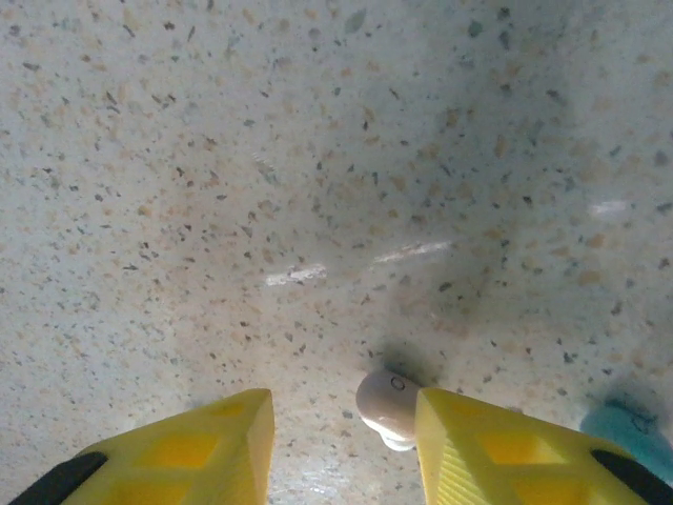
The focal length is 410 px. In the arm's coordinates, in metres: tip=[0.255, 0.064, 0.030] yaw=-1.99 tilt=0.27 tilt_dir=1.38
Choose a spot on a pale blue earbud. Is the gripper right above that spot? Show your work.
Pale blue earbud: at (631, 433)
Spot straight below the gripper: (366, 341)
Offset right in the image ≈ 0.066 m
Offset up in the image ≈ -0.008 m
Image right, in the arm's axes = (cos(yaw), sin(yaw)) = (cos(-1.99), sin(-1.99)) = (-0.407, -0.913)
Image up, in the arm's axes = (-sin(yaw), cos(yaw)) = (0.913, -0.407)
Move = offset right * image right + offset up * image up = 0.066 * (-0.407, -0.913) + (-0.008) * (0.913, -0.407) = (-0.034, -0.057) m
New position = tip + move = (0.255, 0.064) + (-0.034, -0.057) = (0.221, 0.007) m
Distance to move = sqrt((-0.034)^2 + (-0.057)^2) = 0.066 m
Lined up (within 0.02 m)? 0.066 >= 0.02, so no
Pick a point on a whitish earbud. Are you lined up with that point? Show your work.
Whitish earbud: at (387, 408)
Spot straight below the gripper: (366, 341)
Offset right in the image ≈ 0.009 m
Offset up in the image ≈ -0.011 m
Image right, in the arm's axes = (cos(yaw), sin(yaw)) = (cos(-1.99), sin(-1.99)) = (-0.407, -0.913)
Image up, in the arm's axes = (-sin(yaw), cos(yaw)) = (0.913, -0.407)
Move = offset right * image right + offset up * image up = 0.009 * (-0.407, -0.913) + (-0.011) * (0.913, -0.407) = (-0.014, -0.004) m
New position = tip + move = (0.255, 0.064) + (-0.014, -0.004) = (0.241, 0.060) m
Distance to move = sqrt((-0.014)^2 + (-0.004)^2) = 0.015 m
Lined up (within 0.02 m)? 0.015 < 0.02, so yes
